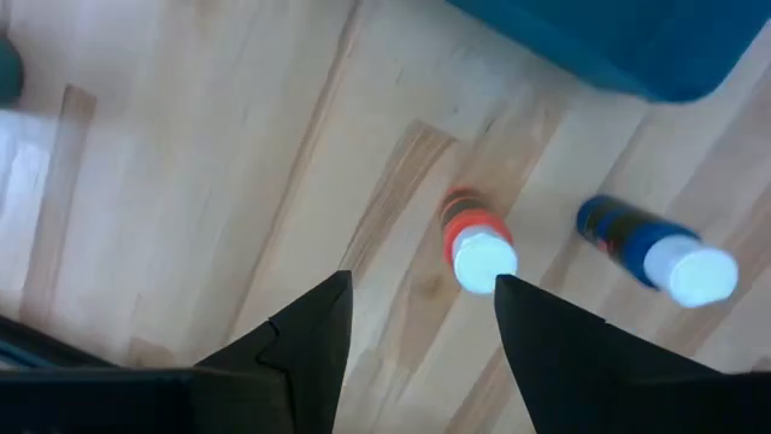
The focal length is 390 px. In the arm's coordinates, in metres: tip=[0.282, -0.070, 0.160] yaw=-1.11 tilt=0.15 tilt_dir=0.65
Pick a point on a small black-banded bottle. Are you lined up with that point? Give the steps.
Small black-banded bottle: at (654, 246)
Where the gripper would land: (411, 201)
Offset right in the image ≈ 0.112 m
Offset up in the image ≈ -0.008 m
Image right, in the arm's axes = (cos(yaw), sin(yaw)) = (cos(-1.11), sin(-1.11)) = (0.445, -0.896)
Image up, in the arm's axes = (-sin(yaw), cos(yaw)) = (0.896, 0.445)
Move = offset right × image right + offset up × image up = 0.112 × (0.445, -0.896) + (-0.008) × (0.896, 0.445) = (0.043, -0.104) m
Target = tip + move = (0.282, -0.070) + (0.043, -0.104) = (0.325, -0.174) m
Distance to move = √(0.043² + (-0.104)²) = 0.113 m
Lined up (within 0.02 m)? 0.113 ≥ 0.02, so no
